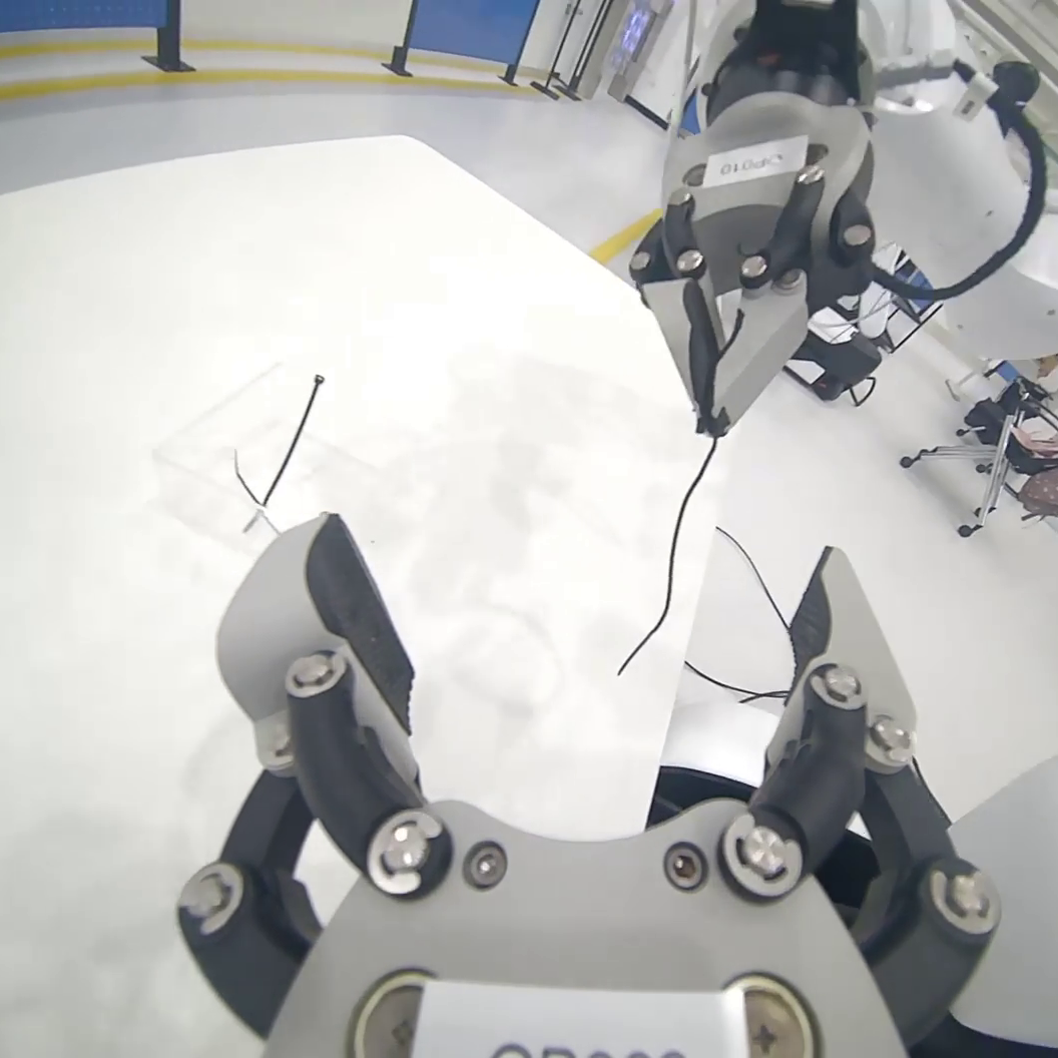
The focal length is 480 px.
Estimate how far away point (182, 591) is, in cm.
22.1
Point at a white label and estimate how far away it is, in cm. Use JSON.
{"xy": [777, 155], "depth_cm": 15.7}
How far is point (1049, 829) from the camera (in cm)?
27.9
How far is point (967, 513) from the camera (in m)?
2.562
